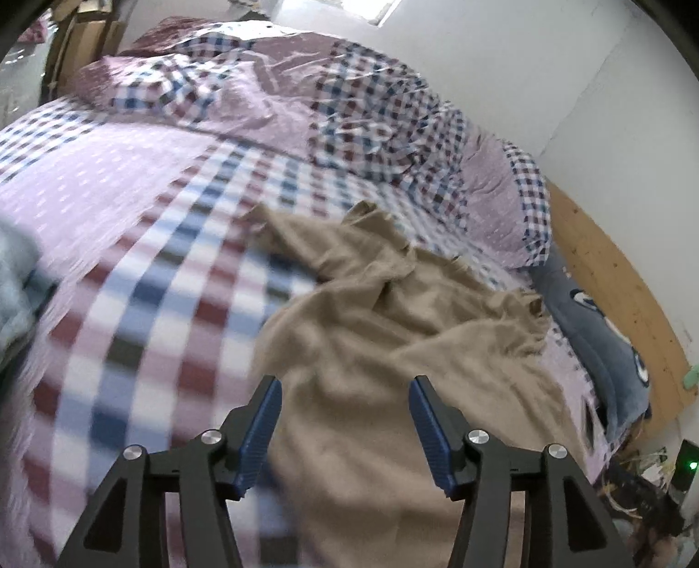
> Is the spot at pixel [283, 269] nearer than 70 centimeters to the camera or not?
yes
